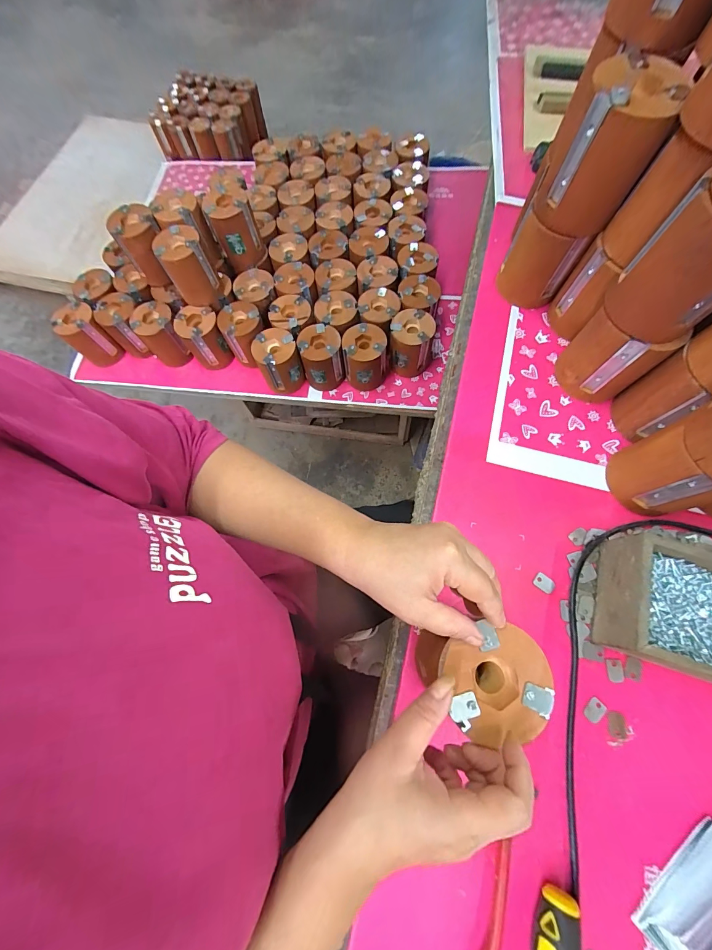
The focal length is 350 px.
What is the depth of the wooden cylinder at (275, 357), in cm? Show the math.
Edges: (264, 330), (295, 392)
True span ≈ 13.2 cm
Span in the image = √((295 − 264)² + (392 − 330)²) = 69 px
Distance from the camera = focal length × true span ÷ span in the image = 350 × 13.2 ÷ 69 = 67.0 cm
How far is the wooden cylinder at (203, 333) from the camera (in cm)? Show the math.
Edges: (188, 306), (214, 369)
True span ≈ 13.5 cm
Span in the image = √((214 − 188)² + (369 − 306)²) = 68 px
Distance from the camera = focal length × true span ÷ span in the image = 350 × 13.5 ÷ 68 = 69.5 cm
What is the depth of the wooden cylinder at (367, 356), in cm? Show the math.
Edges: (364, 322), (365, 391)
True span ≈ 13.0 cm
Span in the image = √((365 − 364)² + (391 − 322)²) = 69 px
Distance from the camera = focal length × true span ÷ span in the image = 350 × 13.0 ÷ 69 = 65.9 cm
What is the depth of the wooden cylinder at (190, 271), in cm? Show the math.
Edges: (176, 225), (214, 308)
True span ≈ 16.2 cm
Span in the image = √((214 − 176)² + (308 − 225)²) = 91 px
Distance from the camera = focal length × true span ÷ span in the image = 350 × 16.2 ÷ 91 = 62.3 cm
